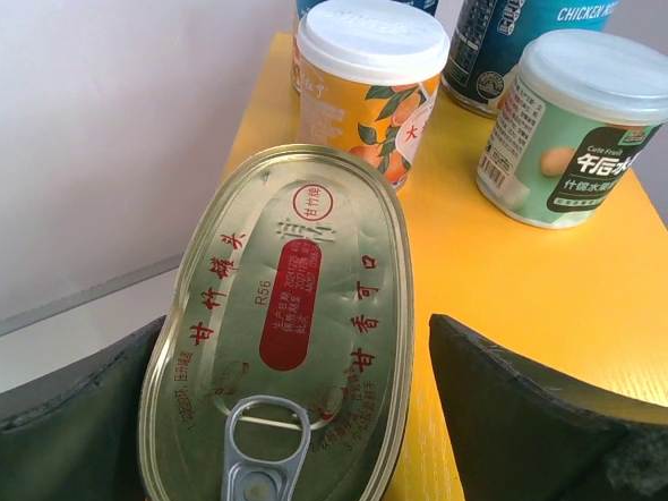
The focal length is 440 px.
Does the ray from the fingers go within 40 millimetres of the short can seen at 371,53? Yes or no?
no

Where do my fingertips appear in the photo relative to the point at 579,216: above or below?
below

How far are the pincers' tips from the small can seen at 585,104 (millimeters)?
about 145 millimetres

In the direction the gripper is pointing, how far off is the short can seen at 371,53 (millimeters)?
about 96 millimetres

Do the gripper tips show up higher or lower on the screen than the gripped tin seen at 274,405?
higher

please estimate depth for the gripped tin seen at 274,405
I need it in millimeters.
about 115 millimetres

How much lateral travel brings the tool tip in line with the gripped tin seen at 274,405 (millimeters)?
left 7 millimetres

